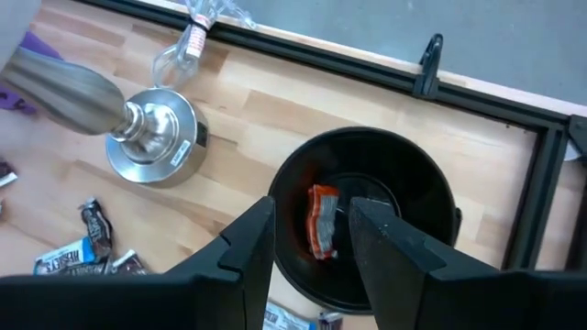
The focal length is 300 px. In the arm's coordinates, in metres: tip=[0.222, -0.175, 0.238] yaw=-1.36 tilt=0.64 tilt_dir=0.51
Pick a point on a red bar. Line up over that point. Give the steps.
Red bar: pixel (321, 225)
Going straight down, the gripper lands at: (347, 230)
Gap right in the picture ≈ -0.027 m
Gap up in the picture ≈ 0.006 m
Picture right, in the arm's axes = (cos(yaw), sin(yaw)) = (cos(-1.36), sin(-1.36)) = (0.209, -0.978)
Picture up, in the arm's axes = (-sin(yaw), cos(yaw)) = (0.978, 0.209)
Move = gap right × picture right + gap up × picture up = -0.027 × (0.209, -0.978) + 0.006 × (0.978, 0.209) = (0.000, 0.028) m
Target = tip + move = (0.222, -0.175) + (0.000, 0.028) = (0.222, -0.147) m
Distance to move = √(0.000² + 0.028²) = 0.028 m
Lined up to begin with (within 0.02 m)? 0.028 ≥ 0.02, so no
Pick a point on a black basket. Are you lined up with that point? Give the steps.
Black basket: pixel (404, 174)
Going straight down, the gripper lands at: (347, 230)
Gap right in the picture ≈ 0.059 m
Gap up in the picture ≈ 0.053 m
Picture right, in the arm's axes = (cos(yaw), sin(yaw)) = (cos(-1.36), sin(-1.36)) = (0.209, -0.978)
Picture up, in the arm's axes = (-sin(yaw), cos(yaw)) = (0.978, 0.209)
Move = gap right × picture right + gap up × picture up = 0.059 × (0.209, -0.978) + 0.053 × (0.978, 0.209) = (0.064, -0.047) m
Target = tip + move = (0.222, -0.175) + (0.064, -0.047) = (0.286, -0.222) m
Distance to move = √(0.064² + (-0.047)²) = 0.079 m
Lined up (within 0.02 m)? 0.079 ≥ 0.02, so no
